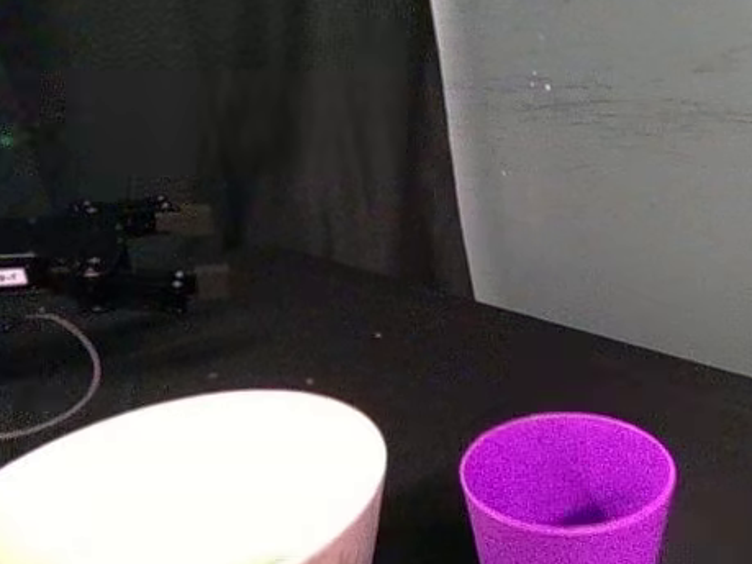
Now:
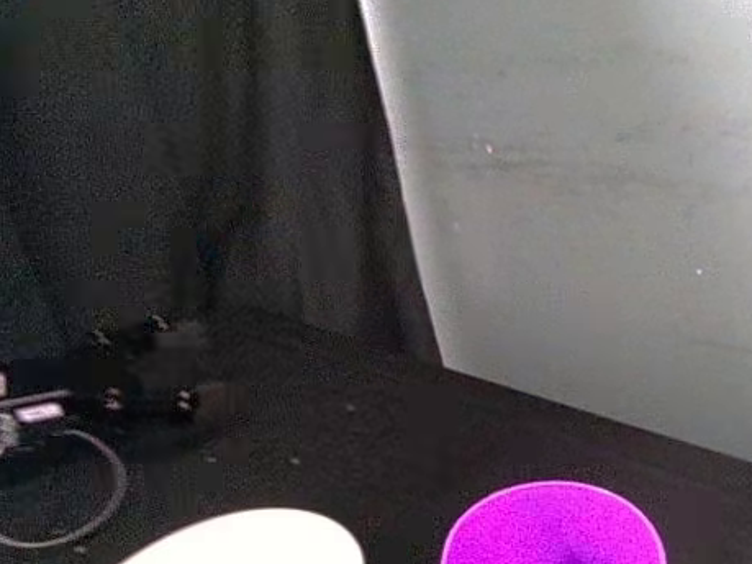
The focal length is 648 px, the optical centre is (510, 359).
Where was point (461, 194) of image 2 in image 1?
[511, 139]
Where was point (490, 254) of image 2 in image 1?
[539, 208]
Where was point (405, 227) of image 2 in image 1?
[448, 171]
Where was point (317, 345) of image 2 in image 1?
[344, 278]
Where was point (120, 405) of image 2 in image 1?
[98, 274]
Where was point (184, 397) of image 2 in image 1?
[178, 277]
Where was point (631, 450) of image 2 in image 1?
[717, 390]
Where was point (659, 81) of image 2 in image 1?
out of view
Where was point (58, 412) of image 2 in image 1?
[23, 279]
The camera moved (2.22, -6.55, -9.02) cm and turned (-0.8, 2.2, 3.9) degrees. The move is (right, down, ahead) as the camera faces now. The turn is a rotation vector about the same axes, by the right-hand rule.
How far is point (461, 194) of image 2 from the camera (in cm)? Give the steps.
Match in image 1: (511, 139)
Lens distortion: small
With the camera's turn undone = (511, 139) rotated by (0.8, -2.2, -3.9) degrees = (471, 130)
Parallax in y = 130 - 194 = -64 px
Pixels from centre = 130 - 359 = -229 px
Depth = (focal length * move down - pixels from centre * move ahead) / parallax = (648 * (-6.55) - (-229) * (-9.02)) / (-64) = (-4244.4 - 2065.58) / (-64) = -6309.98 / (-64) = 98.6 cm
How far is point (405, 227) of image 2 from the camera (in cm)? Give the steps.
Match in image 1: (448, 171)
Lens distortion: small
With the camera's turn undone = (448, 171) rotated by (0.8, -2.2, -3.9) degrees = (409, 166)
Parallax in y = 166 - 227 = -61 px
Pixels from centre = 166 - 359 = -193 px
Depth = (focal length * move down - pixels from centre * move ahead) / parallax = (648 * (-6.55) - (-193) * (-9.02)) / (-61) = (-4244.4 - 1740.86) / (-61) = -5985.26 / (-61) = 98.1 cm
